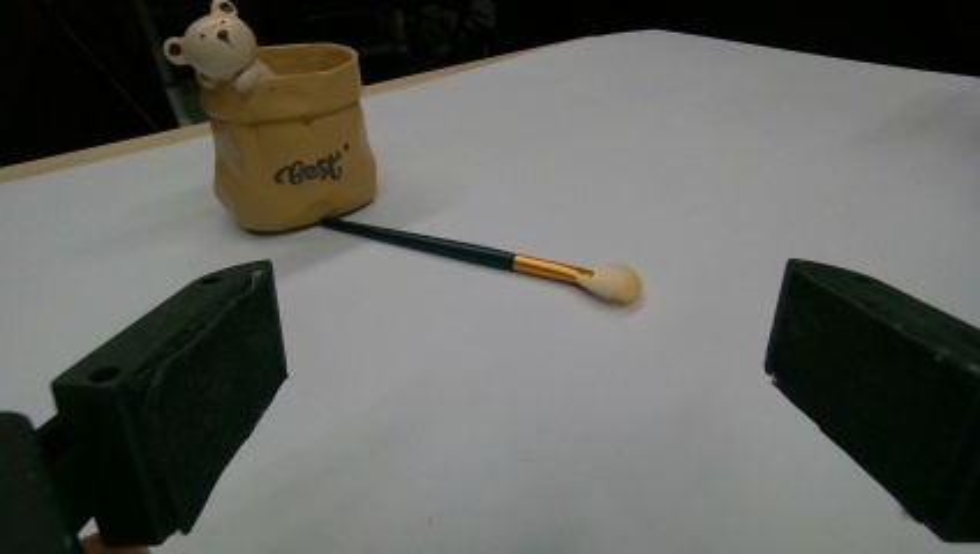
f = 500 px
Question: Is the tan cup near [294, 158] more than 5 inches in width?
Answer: no

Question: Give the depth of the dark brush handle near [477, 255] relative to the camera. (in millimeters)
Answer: The depth is 230 millimeters.

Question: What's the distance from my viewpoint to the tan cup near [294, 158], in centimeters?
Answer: Approximately 23.7 centimeters.

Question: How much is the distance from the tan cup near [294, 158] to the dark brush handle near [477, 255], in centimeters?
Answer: approx 9.9 centimeters

